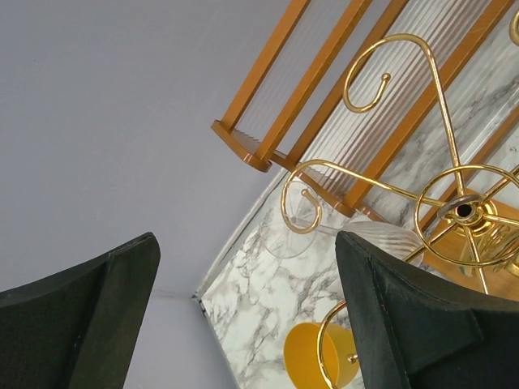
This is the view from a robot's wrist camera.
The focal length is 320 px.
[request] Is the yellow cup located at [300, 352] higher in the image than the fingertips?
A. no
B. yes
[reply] A
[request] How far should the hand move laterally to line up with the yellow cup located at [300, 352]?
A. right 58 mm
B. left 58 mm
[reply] A
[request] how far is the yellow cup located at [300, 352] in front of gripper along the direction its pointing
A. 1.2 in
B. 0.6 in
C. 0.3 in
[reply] A
